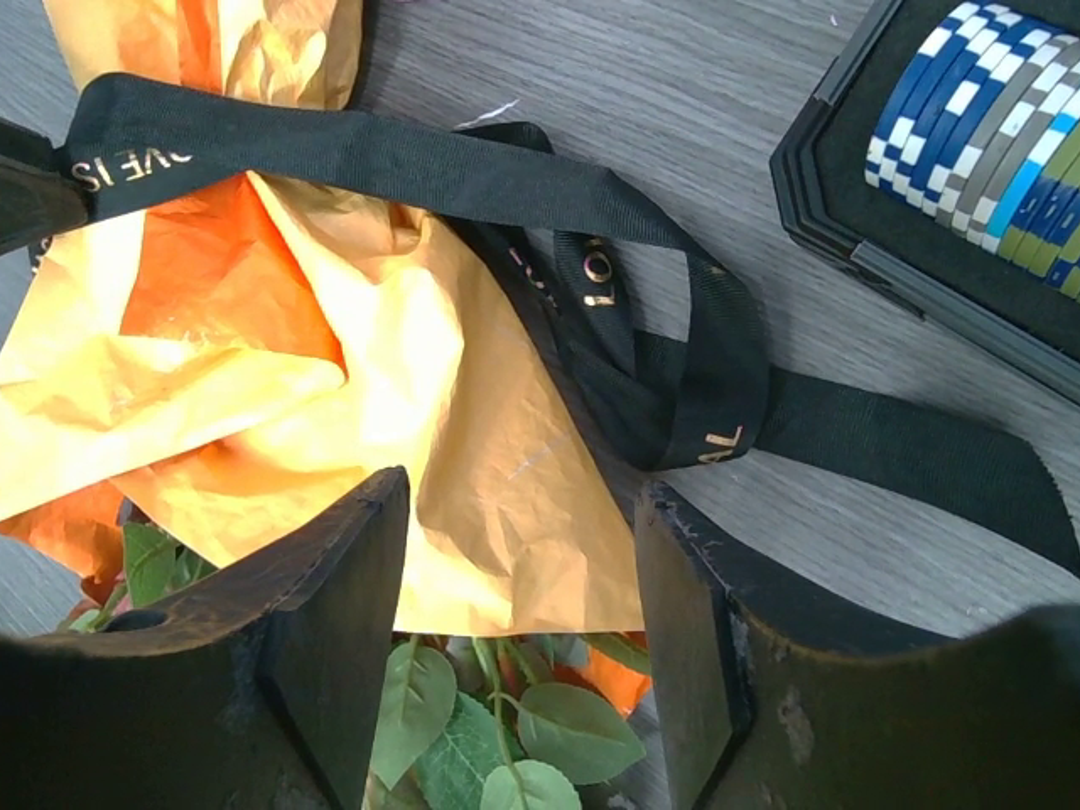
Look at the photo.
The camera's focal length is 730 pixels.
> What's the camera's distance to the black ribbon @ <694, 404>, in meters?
0.215 meters
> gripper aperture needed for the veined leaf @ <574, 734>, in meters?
0.025 meters
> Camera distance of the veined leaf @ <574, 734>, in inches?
8.9 inches
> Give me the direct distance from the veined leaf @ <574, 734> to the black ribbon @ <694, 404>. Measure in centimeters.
10.9 centimeters
